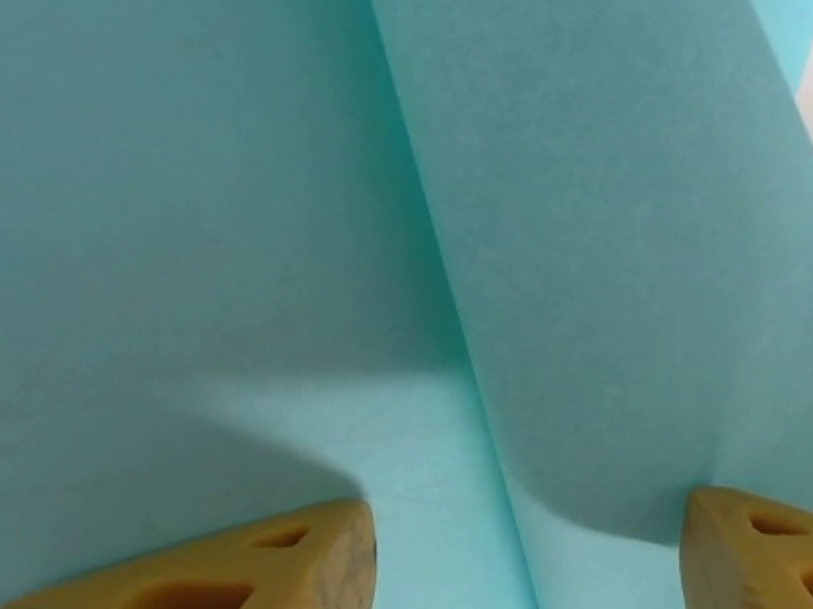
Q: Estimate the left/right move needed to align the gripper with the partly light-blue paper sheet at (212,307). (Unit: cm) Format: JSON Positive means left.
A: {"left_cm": 2.9}
